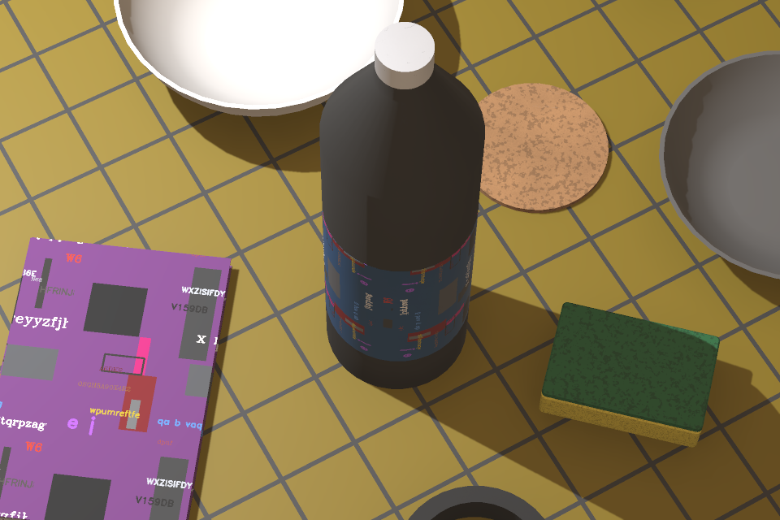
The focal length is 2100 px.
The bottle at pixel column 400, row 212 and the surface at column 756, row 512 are 0.32 m apart.
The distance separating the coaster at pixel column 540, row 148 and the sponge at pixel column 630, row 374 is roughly 0.18 m.
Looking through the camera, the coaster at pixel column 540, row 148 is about 1.38 m away.
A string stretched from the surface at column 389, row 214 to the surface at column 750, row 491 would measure 0.32 m.
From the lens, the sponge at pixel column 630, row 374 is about 1.27 m away.
